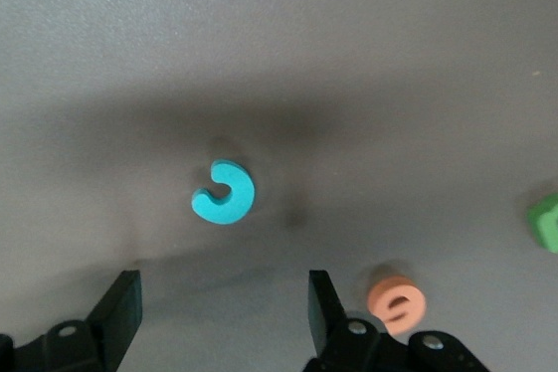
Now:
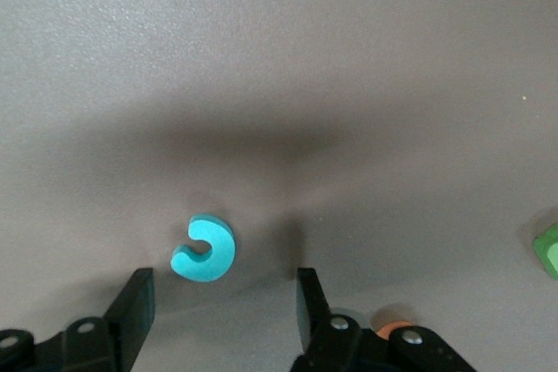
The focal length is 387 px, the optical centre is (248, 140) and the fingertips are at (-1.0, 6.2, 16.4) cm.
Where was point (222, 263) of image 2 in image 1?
[241, 206]
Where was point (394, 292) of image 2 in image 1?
[394, 251]
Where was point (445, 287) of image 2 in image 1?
[442, 249]
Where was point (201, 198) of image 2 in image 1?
[224, 144]
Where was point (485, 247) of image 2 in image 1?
[483, 213]
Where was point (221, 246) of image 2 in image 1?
[241, 190]
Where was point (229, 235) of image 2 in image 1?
[249, 180]
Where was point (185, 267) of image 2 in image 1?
[205, 209]
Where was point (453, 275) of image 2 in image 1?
[450, 238]
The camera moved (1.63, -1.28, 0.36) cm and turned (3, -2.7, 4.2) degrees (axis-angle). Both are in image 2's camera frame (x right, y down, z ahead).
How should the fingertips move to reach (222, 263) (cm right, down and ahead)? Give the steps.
In image 1: (241, 206)
Lens distortion: small
With the camera's turn undone = (241, 206) rotated by (-3, 2.7, -4.2) degrees = (265, 227)
Parallax in x = 265 - 222 = 43 px
Pixels from centre = 265 - 248 = 17 px
Depth = (focal length * move right - pixels from centre * move ahead) / parallax = (387 * 1.63 - 17 * 0.36) / 43 = (630.81 - 6.12) / 43 = 624.69 / 43 = 14.5 cm
Right of the camera = (x - centre x) * depth / focal length = (222 - 248) * 14.5 / 387 = -1.0 cm
Down from the camera = (y - centre y) * depth / focal length = (263 - 140) * 14.5 / 387 = 4.6 cm
Offset = (right, down, depth) - fingertips = (-1.0, 4.6, 14.5) - (-1.0, 6.2, 16.4) = (0.0, -1.6, -1.9) cm
Between the fingers? maybe
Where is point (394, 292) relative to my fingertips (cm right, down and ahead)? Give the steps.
In image 1: (394, 251)
Lens distortion: small
With the camera's turn undone = (394, 251) rotated by (-3, 2.7, -4.2) degrees = (427, 264)
Parallax in x = 427 - 394 = 33 px
Pixels from centre = 427 - 248 = 179 px
Depth = (focal length * move right - pixels from centre * move ahead) / parallax = (387 * 1.63 - 179 * 0.36) / 33 = (630.81 - 64.44) / 33 = 566.37 / 33 = 17.2 cm
Right of the camera = (x - centre x) * depth / focal length = (394 - 248) * 17.2 / 387 = 6.5 cm
Down from the camera = (y - centre y) * depth / focal length = (292 - 140) * 17.2 / 387 = 6.8 cm
Offset = (right, down, depth) - fingertips = (6.5, 6.8, 17.2) - (-1.0, 6.2, 16.4) = (7.5, 0.6, 0.8) cm
Between the fingers? no
